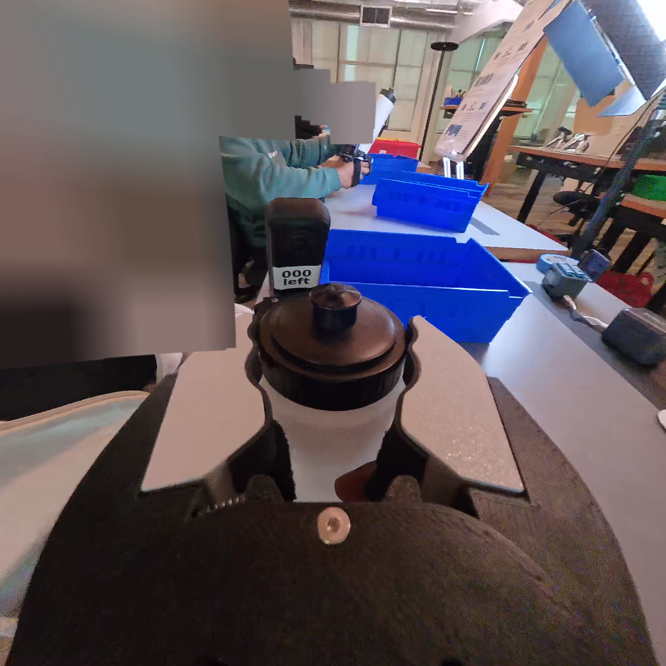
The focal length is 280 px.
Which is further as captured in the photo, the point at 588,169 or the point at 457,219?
the point at 588,169

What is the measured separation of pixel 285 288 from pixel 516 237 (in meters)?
0.80

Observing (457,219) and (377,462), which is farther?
(457,219)

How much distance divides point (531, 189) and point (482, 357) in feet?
10.47

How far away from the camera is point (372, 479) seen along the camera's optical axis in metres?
0.26

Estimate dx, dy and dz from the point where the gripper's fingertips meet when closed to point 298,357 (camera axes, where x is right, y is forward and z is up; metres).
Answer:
(-0.011, -0.041, -0.017)

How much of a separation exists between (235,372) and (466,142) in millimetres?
1133

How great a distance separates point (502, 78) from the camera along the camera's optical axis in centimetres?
84.1

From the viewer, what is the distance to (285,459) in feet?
0.90

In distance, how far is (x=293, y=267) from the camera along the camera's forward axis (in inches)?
8.93

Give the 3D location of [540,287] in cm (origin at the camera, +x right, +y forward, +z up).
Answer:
(46.3, 62.3, 10.1)

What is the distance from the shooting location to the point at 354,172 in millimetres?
907

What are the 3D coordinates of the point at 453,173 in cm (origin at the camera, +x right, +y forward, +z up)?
(51.8, 120.0, 68.3)

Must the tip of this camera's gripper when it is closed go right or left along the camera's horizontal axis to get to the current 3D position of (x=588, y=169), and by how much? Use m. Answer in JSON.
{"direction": "right", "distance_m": 1.729}

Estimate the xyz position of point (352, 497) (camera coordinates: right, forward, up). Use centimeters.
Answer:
(1.8, 24.9, -14.7)

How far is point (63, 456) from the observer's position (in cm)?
17.3

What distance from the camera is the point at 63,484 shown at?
17.1 centimetres

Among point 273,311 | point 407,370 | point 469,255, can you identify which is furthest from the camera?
point 469,255

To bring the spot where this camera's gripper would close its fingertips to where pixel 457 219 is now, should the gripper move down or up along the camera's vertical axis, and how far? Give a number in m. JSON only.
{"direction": "up", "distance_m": 0.303}

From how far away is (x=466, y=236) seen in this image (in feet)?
2.50

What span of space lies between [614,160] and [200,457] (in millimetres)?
2636

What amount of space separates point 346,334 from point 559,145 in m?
3.47

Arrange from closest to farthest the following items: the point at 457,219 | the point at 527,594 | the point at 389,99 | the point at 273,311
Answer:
the point at 527,594 < the point at 273,311 < the point at 457,219 < the point at 389,99

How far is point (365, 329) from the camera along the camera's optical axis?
11.6 cm

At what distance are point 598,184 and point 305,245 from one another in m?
2.75

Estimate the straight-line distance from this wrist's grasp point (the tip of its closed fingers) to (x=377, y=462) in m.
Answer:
0.19

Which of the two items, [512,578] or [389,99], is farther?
[389,99]
